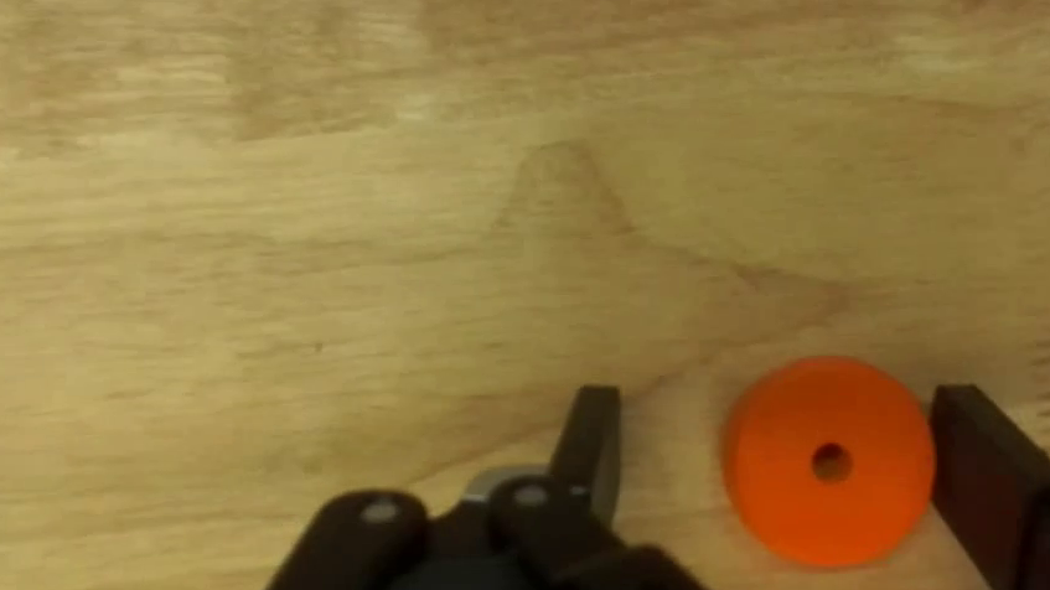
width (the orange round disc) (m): 0.036
